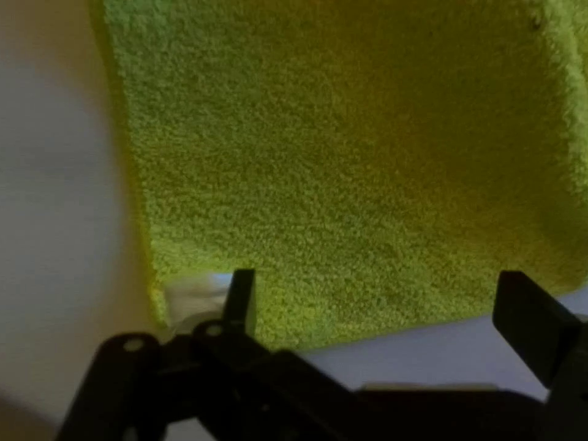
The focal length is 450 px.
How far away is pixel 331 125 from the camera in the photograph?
188 millimetres

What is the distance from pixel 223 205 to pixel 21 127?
0.081 metres

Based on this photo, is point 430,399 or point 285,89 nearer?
point 430,399

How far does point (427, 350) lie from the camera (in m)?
0.236

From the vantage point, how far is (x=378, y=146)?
0.196m

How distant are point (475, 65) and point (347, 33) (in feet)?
0.173

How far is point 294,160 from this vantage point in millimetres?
190

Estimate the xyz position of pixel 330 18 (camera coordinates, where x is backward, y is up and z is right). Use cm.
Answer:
(-17.5, 7.9, 1.4)

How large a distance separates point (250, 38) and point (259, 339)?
0.130 metres

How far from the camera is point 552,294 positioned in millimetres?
230

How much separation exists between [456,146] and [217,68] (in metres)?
0.108

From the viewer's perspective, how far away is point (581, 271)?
0.225 meters

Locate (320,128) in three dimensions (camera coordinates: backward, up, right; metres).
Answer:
(-0.187, 0.038, 0.011)

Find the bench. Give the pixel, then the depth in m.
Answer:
(20, 153), 0.173 m

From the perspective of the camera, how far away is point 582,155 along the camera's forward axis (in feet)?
0.627

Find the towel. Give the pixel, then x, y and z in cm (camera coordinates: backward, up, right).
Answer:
[326,183], at (-19.6, 1.6, 1.4)

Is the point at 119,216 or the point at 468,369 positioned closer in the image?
the point at 119,216

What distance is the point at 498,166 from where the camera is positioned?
20.3 cm

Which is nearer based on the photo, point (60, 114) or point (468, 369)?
point (60, 114)
